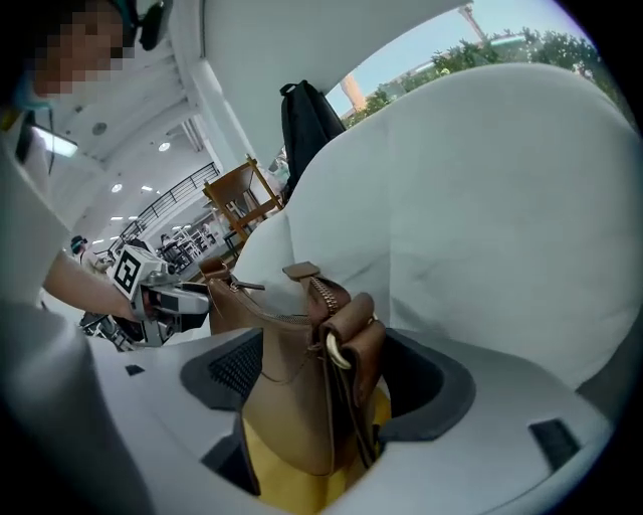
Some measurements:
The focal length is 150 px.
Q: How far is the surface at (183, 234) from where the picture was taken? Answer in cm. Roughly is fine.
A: The camera is 418 centimeters from the surface at (183, 234).
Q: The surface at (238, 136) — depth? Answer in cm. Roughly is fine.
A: 117 centimeters from the camera.
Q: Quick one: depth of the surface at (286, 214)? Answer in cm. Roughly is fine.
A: Somewhere near 32 centimeters.
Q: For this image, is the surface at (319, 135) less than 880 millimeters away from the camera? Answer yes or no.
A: yes
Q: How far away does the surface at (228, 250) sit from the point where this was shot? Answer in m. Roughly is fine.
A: Approximately 2.08 meters.
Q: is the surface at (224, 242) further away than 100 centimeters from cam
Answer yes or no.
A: yes
